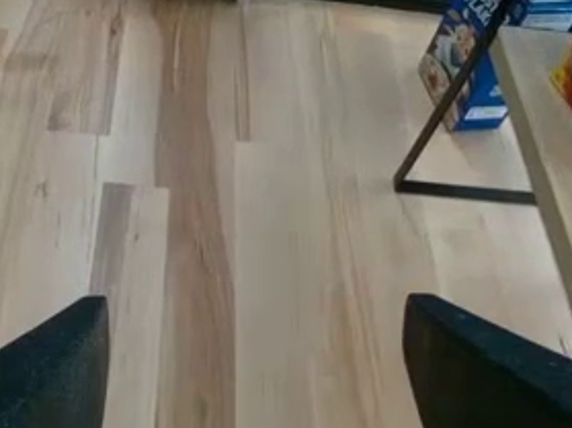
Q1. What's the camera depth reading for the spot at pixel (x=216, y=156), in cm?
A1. 46.7 cm

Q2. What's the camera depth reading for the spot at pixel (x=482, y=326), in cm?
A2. 9.5 cm

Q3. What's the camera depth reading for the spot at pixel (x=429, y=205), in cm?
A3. 48.8 cm

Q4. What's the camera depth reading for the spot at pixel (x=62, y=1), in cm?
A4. 52.1 cm

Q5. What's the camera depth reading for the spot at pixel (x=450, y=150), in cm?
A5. 52.3 cm

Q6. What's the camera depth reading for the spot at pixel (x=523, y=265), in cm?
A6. 47.6 cm

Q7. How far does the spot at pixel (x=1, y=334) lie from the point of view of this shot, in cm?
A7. 35.9 cm

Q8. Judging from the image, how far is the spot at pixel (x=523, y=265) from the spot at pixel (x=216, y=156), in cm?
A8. 22.3 cm

